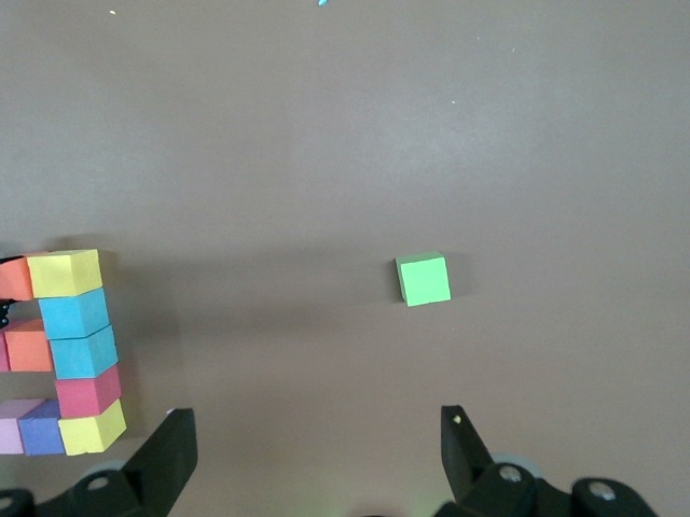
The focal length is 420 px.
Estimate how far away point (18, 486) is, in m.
0.712
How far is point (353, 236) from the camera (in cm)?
60.7
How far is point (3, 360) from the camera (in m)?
0.608
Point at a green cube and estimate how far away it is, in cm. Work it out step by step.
Location: (423, 274)
Edges: (419, 255), (427, 302)
Size in the image = sqrt((427 - 419)^2 + (302 - 255)^2) = 48 px
Real size ≈ 6.5 cm
Distance = focal length * real size / size in the image = 420 * 6.5 / 48 = 56.9 cm
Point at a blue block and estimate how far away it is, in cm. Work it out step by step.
Location: (70, 317)
Edges: (71, 296), (79, 338)
Size in the image = sqrt((79 - 71)^2 + (338 - 296)^2) = 43 px
Real size ≈ 6.1 cm
Distance = focal length * real size / size in the image = 420 * 6.1 / 43 = 59.6 cm
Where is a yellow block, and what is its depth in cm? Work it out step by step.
Location: (60, 274)
Edges: (62, 251), (68, 295)
Size in the image = sqrt((68 - 62)^2 + (295 - 251)^2) = 44 px
Real size ≈ 6.1 cm
Distance = focal length * real size / size in the image = 420 * 6.1 / 44 = 58.2 cm
